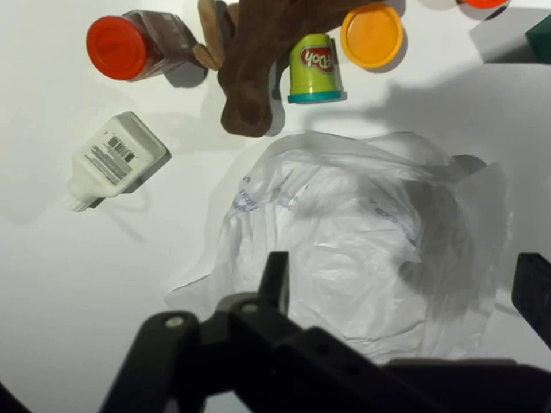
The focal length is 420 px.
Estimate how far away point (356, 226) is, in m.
0.466
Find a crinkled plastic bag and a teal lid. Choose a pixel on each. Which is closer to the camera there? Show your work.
Crinkled plastic bag: pixel (344, 275), depth ≈ 48.9 cm
Teal lid: pixel (314, 98), depth ≈ 38.4 cm
Comparison: 38.4 < 48.9
Closer: teal lid
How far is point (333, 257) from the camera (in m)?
0.481
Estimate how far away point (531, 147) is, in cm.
43.2
